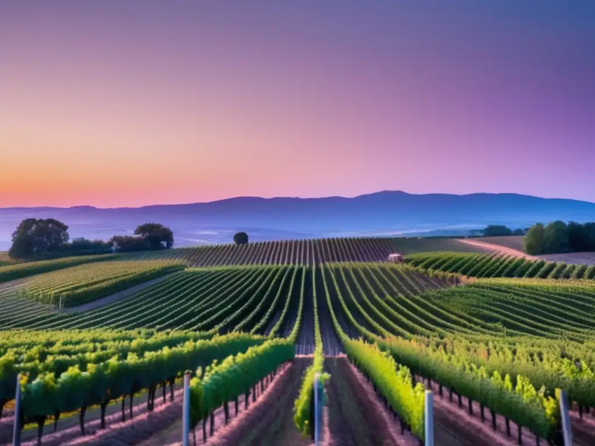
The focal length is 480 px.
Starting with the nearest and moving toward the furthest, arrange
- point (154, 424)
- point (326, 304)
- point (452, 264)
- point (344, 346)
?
1. point (154, 424)
2. point (344, 346)
3. point (326, 304)
4. point (452, 264)

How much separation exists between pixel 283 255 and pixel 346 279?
20983mm

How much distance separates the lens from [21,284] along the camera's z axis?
56.0 metres

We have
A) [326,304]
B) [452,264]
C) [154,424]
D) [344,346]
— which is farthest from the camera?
[452,264]

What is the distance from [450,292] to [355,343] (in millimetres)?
22376

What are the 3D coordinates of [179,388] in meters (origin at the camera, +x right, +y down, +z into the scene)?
(-4.27, 5.97, 17.48)

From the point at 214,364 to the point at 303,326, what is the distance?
25.9 metres

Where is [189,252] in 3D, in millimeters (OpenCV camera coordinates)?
(-17709, 4917, 79562)

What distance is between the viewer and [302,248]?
257 feet

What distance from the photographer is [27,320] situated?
1505 inches

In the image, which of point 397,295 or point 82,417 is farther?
point 397,295

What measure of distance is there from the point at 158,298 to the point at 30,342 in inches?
973

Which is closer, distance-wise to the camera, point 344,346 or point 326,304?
point 344,346

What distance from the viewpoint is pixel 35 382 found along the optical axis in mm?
10336

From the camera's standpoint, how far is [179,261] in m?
71.2

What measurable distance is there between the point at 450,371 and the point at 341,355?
1483cm

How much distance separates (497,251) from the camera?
68.9 m

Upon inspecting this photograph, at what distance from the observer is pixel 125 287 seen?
49.4 metres

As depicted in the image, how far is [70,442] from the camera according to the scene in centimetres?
1082

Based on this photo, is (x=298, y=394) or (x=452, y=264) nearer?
(x=298, y=394)

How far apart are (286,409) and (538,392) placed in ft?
22.1

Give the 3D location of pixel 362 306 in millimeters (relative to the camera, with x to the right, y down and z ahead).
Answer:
(5678, 7293, 42062)

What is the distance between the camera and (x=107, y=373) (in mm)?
12023
